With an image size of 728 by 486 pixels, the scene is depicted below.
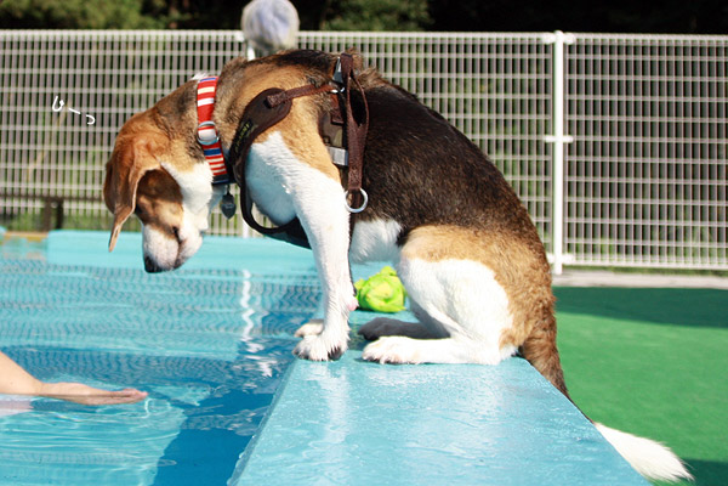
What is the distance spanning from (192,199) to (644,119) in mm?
6241

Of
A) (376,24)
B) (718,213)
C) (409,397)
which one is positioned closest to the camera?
(409,397)

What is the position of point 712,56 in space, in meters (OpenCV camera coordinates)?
(3.70, -1.98, 7.68)

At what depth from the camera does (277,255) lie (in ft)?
23.7

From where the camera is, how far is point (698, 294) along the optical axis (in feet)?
20.9

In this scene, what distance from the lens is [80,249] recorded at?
754cm

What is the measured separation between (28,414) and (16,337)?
4.30 feet

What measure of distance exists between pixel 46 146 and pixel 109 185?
654 centimetres

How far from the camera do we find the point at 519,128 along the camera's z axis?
8.03 metres

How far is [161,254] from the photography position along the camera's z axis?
286cm

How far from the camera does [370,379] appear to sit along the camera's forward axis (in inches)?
83.6

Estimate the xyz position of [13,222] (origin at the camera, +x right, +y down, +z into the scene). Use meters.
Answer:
(-4.25, -0.24, 8.79)

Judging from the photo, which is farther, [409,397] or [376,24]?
[376,24]

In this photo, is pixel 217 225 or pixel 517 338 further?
pixel 217 225

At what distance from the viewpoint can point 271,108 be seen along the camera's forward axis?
2.50 metres

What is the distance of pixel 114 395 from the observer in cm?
251

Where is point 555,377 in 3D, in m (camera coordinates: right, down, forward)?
(0.68, 0.48, 2.57)

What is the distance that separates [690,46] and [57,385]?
24.2ft

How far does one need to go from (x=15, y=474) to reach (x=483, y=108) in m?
6.89

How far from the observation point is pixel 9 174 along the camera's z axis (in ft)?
28.5

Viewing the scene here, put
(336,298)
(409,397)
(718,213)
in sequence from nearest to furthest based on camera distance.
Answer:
(409,397) → (336,298) → (718,213)

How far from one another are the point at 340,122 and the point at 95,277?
3856 mm
